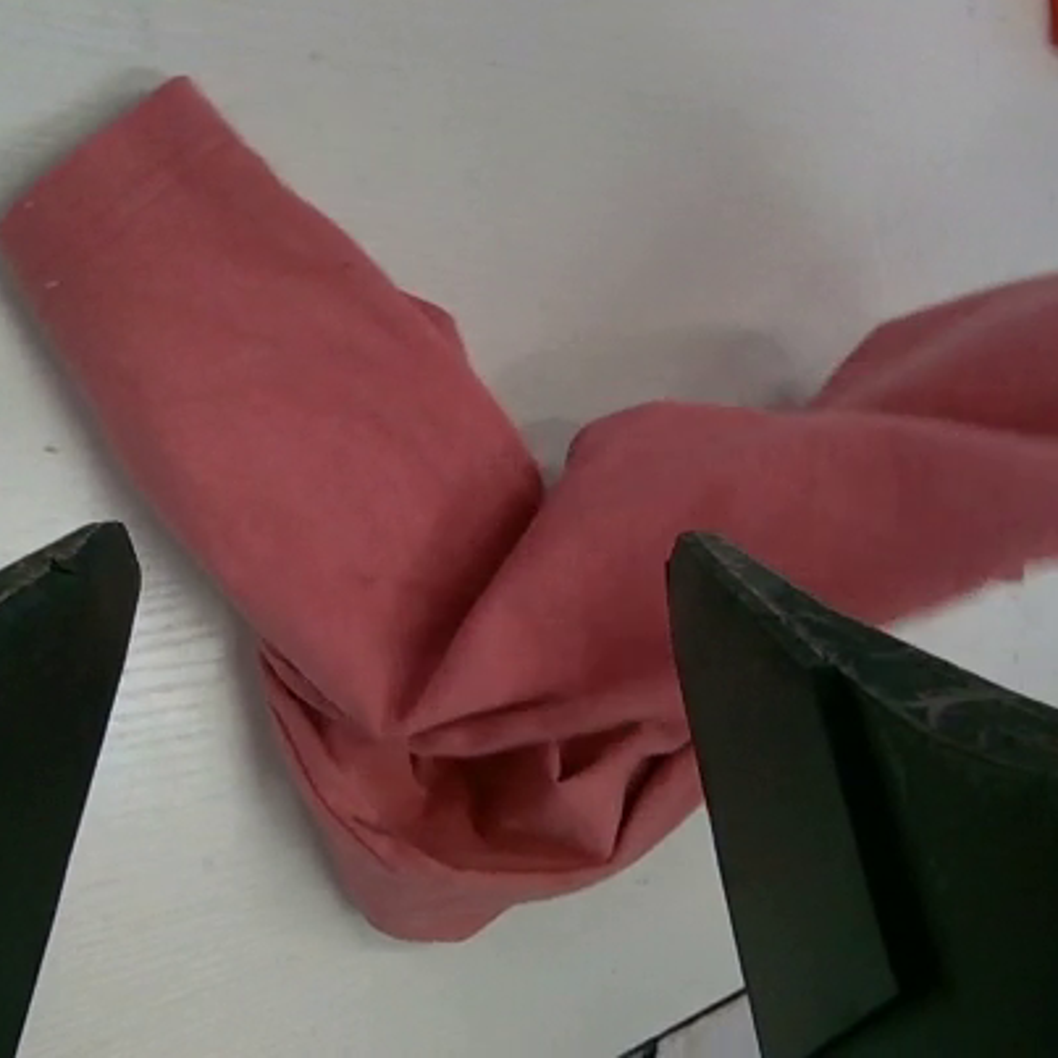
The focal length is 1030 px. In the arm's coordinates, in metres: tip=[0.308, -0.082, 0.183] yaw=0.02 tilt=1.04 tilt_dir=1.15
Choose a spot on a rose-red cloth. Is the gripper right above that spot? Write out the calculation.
Rose-red cloth: at (468, 676)
Going straight down, the gripper lands at: (65, 503)
Error right in the image ≈ 0.100 m
Error up in the image ≈ -0.050 m
Image right, in the arm's axes = (cos(yaw), sin(yaw)) = (cos(0.02), sin(0.02)) = (1.000, 0.020)
Image up, in the arm's axes = (-sin(yaw), cos(yaw)) = (-0.020, 1.000)
Move = error right * image right + error up * image up = 0.100 * (1.000, 0.020) + (-0.050) * (-0.020, 1.000) = (0.101, -0.048) m
Target = tip + move = (0.308, -0.082) + (0.101, -0.048) = (0.409, -0.130) m
Length of the move = sqrt(0.101^2 + (-0.048)^2) = 0.112 m
Lined up (within 0.02 m)? 0.112 >= 0.02, so no
